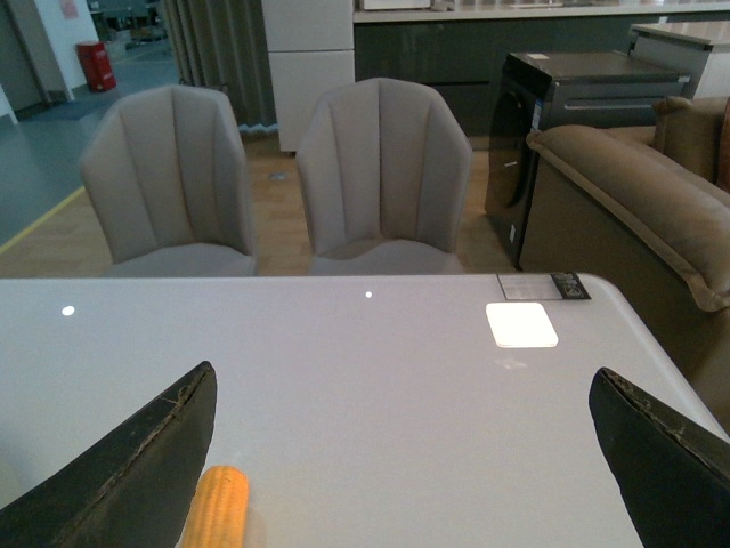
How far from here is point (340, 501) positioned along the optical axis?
0.440 metres

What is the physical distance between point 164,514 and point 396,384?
51.5 cm

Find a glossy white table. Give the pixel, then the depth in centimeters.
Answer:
(400, 389), 57.3 centimeters

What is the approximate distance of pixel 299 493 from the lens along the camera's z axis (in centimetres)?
44.5

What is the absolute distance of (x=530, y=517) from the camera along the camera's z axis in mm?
429

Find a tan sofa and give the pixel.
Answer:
(638, 194)

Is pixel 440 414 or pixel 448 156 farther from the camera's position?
pixel 448 156

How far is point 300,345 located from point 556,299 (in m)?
0.410

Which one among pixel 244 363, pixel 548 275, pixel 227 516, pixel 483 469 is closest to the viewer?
pixel 227 516

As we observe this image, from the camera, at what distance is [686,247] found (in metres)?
0.989

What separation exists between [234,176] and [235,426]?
0.817 metres

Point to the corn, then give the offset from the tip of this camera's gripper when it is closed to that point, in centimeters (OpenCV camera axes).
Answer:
(219, 508), offset (-13.1, 17.0, 27.9)

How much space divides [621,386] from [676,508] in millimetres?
23

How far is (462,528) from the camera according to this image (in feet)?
1.385

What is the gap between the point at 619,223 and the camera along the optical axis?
124.9cm

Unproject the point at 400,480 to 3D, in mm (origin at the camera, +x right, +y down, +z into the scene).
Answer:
(36, 206, 464)

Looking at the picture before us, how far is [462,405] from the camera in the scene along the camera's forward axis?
0.548 m

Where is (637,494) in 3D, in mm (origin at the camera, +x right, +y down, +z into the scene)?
(51, 40, 84)

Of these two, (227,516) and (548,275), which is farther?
(548,275)

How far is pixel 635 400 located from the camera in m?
0.086
